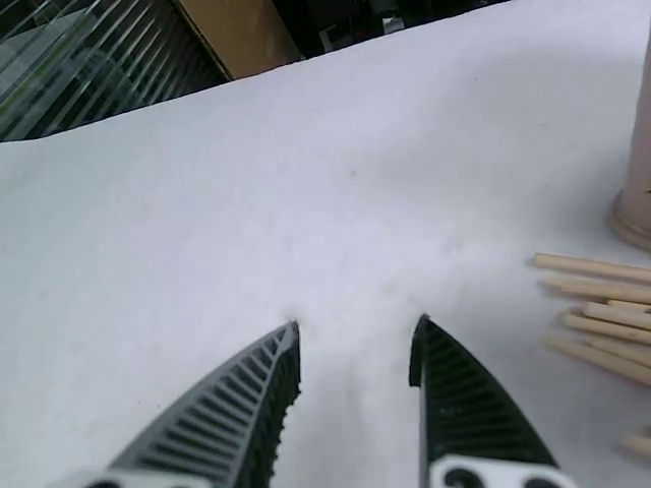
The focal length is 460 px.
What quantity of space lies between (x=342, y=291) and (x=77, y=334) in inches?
7.01

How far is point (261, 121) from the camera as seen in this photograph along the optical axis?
0.361 metres

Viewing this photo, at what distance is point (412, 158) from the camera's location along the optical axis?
0.891 ft

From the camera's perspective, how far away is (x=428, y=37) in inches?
13.55

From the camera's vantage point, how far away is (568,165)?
0.736ft

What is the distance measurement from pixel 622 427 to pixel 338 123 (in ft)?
0.787

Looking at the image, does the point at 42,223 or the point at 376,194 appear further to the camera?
the point at 42,223

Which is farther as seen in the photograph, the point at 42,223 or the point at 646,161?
the point at 42,223

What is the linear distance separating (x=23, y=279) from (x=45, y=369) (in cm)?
10.8

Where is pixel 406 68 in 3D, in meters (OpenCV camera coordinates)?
(0.059, -0.126, 0.330)

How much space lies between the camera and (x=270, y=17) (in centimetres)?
113.6

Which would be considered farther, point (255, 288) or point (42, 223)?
point (42, 223)

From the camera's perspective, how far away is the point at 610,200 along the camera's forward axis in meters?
0.204

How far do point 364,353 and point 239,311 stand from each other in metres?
0.079

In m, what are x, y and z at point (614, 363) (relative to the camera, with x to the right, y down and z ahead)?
(0.103, 0.042, 0.164)

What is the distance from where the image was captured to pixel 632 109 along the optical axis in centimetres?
22.8

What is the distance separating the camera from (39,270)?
35.6 cm

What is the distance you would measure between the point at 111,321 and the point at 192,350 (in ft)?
0.240

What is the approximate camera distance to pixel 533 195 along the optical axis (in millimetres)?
223

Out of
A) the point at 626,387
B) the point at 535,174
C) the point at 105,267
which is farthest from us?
the point at 105,267

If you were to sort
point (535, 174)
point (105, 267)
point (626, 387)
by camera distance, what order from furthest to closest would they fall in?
point (105, 267) → point (535, 174) → point (626, 387)

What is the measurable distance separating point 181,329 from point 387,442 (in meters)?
0.135

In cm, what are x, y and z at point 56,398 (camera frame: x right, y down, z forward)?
(-15.5, 8.9, 26.6)
